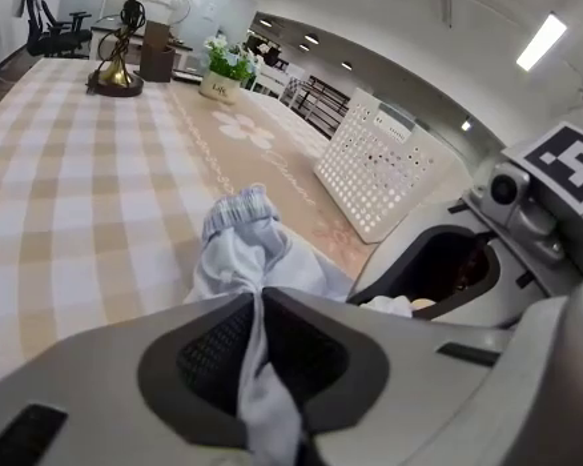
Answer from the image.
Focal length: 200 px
Prompt: How far apart are pixel (293, 7) and pixel (183, 63) in real space, point to point in mm? No need to be exact. Leave out the unit.
Response: 4865

Prompt: How do pixel (95, 264) and pixel (151, 95) compare, which is closer to the camera?
Response: pixel (95, 264)

Prompt: Looking at this photo, what's the depth of pixel (381, 36) in mm? No need to be exact. Leave out the unit.
Response: 2792

